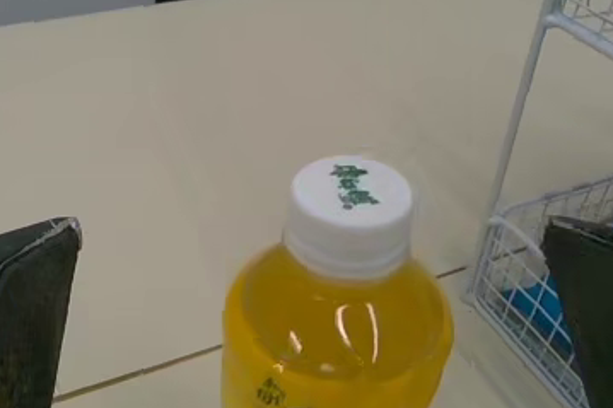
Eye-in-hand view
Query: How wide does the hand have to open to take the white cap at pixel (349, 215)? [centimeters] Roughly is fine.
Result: 3 centimeters
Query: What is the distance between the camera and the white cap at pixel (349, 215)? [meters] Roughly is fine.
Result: 0.16 meters
